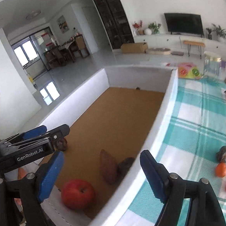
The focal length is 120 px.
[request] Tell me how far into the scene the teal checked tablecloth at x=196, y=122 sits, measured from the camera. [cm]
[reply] Around 26.5 cm.
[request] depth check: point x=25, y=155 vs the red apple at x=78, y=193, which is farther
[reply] That would be the red apple at x=78, y=193.
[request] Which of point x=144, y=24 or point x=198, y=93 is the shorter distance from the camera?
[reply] Point x=198, y=93 is nearer the lens.
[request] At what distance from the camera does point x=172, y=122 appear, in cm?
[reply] 29.0 cm or so.
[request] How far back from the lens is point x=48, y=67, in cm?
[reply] 434.7 cm.
